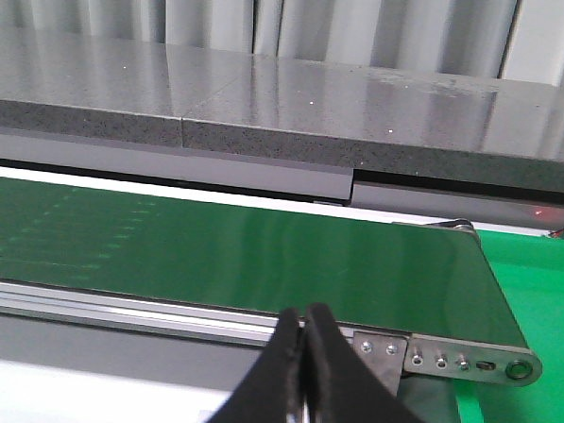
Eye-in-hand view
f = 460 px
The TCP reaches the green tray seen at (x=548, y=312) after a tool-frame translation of 8.8 inches right, 6.5 inches down and 11.0 inches forward.
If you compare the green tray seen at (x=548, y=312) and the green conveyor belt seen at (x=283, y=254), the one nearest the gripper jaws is the green conveyor belt.
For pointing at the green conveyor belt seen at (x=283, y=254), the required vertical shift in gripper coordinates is down.
